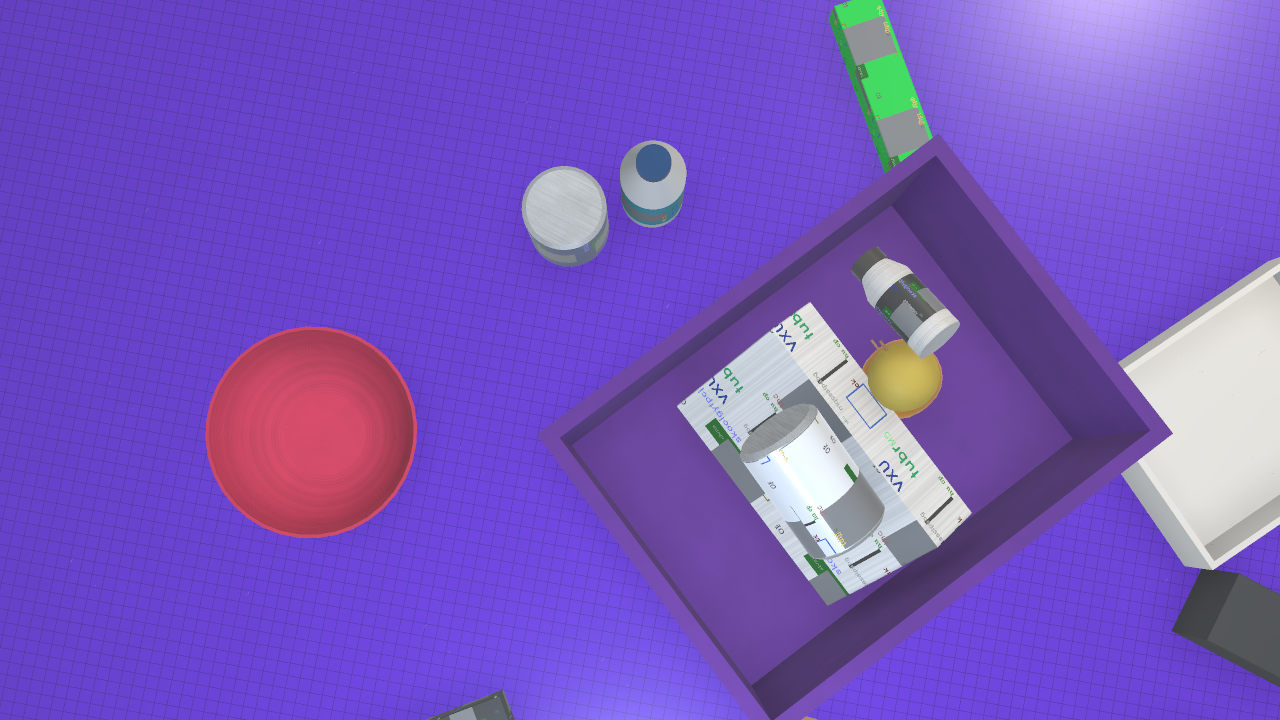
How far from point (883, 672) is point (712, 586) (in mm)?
175

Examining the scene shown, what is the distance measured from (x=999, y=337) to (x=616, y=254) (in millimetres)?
363

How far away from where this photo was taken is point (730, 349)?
1.430 m

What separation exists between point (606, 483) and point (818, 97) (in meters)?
0.415

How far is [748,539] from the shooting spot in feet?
4.645

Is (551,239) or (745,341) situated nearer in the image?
(551,239)

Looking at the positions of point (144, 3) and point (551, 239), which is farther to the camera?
point (144, 3)

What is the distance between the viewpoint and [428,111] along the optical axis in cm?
145.2

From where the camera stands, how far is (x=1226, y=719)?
1.405m

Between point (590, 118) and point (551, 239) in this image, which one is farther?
point (590, 118)

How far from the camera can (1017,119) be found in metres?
1.452

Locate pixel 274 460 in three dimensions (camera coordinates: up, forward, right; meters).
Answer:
(-0.093, 1.417, -0.337)

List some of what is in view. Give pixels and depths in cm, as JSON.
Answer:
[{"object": "bottle", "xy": [652, 183], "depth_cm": 130.6}]

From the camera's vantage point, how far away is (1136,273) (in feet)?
4.723

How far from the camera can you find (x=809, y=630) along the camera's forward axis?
4.622 feet

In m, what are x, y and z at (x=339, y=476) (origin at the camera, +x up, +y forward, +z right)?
(-0.108, 1.419, -0.278)

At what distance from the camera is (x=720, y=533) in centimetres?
141.6

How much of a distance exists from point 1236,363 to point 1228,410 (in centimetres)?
4.5
